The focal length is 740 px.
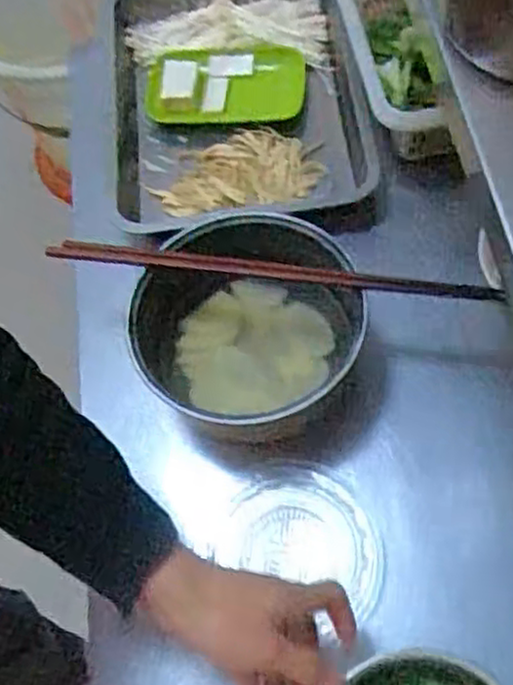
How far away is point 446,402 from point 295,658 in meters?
0.285

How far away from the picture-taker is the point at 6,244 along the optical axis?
1.422 m

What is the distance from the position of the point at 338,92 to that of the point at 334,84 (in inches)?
0.46

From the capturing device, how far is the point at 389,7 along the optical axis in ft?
3.021

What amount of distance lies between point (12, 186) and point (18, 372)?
1.005 m

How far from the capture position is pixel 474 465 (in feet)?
2.140

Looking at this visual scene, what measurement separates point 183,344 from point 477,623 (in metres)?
0.362

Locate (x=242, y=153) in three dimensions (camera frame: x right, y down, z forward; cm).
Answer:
(-1.5, -20.9, 82.8)

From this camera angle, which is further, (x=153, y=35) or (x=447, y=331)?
(x=153, y=35)

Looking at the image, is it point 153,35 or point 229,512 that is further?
point 153,35

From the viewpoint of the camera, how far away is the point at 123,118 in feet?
3.087

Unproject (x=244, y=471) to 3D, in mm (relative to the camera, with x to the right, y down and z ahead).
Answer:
(-11, 122, 695)

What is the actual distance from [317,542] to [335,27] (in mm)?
587

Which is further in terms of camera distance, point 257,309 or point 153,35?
point 153,35

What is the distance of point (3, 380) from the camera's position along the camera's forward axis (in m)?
0.459

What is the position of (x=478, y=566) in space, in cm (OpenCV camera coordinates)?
(19.3, 19.5, 63.0)

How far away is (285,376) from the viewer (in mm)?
714

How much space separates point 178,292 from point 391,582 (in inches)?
13.10

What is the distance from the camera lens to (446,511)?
2.142 ft

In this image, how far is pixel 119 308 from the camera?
772mm

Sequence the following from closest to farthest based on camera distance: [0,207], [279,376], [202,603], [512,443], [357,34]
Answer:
[202,603] → [512,443] → [279,376] → [357,34] → [0,207]

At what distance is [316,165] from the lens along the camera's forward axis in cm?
83.4

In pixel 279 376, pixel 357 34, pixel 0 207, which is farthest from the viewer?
pixel 0 207
